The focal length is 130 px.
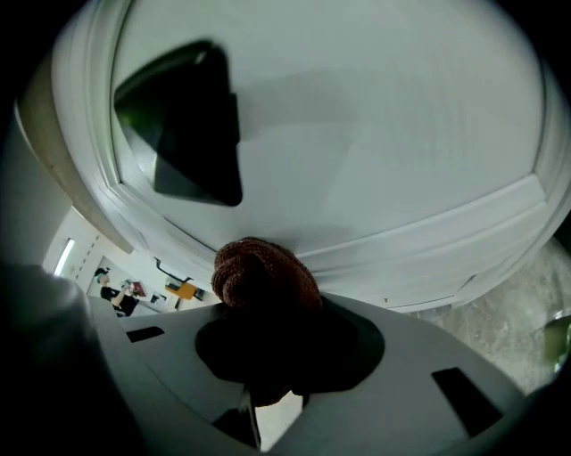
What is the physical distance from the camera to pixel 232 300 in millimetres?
75
